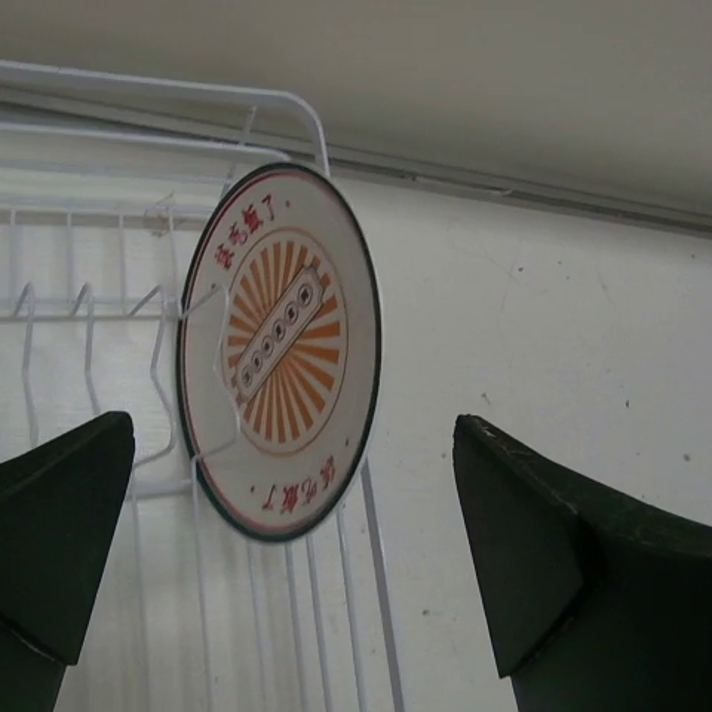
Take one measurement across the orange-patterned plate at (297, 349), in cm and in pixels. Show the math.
True span ≈ 17.4 cm
Edges: (278, 163), (278, 540)
Span in the image = 540 - 163 = 377 px
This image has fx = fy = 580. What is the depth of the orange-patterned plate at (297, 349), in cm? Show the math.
Depth = focal length · true span / span in the image = 580 · 17.4 / 377 = 26.8 cm
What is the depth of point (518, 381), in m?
0.45
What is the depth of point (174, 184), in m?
0.40
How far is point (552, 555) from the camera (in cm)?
8.8
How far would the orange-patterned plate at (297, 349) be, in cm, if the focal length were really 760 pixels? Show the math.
Depth = focal length · true span / span in the image = 760 · 17.4 / 377 = 35.1 cm
